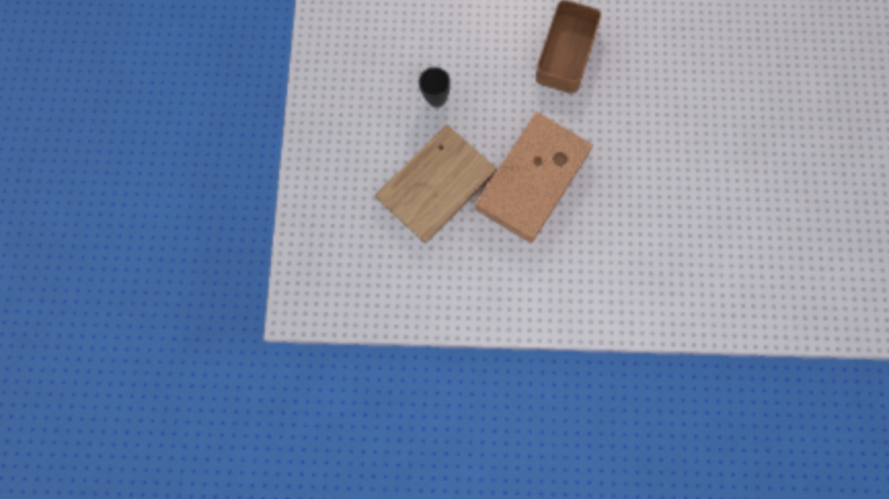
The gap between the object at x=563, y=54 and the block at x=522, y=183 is 6.2 centimeters.
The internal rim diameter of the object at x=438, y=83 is 4.6 centimeters.
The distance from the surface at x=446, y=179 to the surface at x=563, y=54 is 29.4 centimeters.
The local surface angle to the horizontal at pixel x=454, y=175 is 0 degrees.
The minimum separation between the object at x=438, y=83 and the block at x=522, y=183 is 13.0 centimeters.
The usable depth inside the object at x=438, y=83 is 6.0 centimeters.
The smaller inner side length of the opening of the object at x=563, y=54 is 6.9 centimeters.
